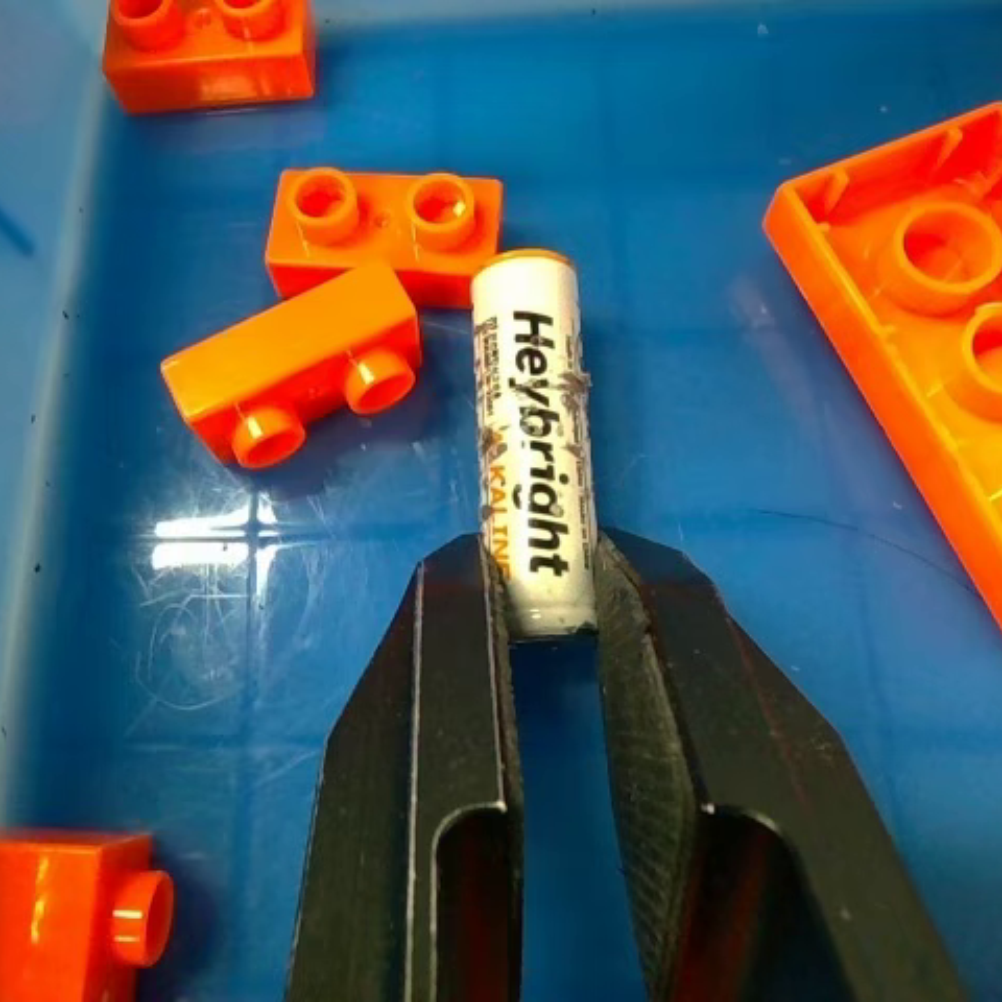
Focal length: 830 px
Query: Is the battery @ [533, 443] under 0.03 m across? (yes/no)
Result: Yes.
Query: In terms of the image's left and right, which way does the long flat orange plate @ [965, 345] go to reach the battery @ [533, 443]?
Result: Left.
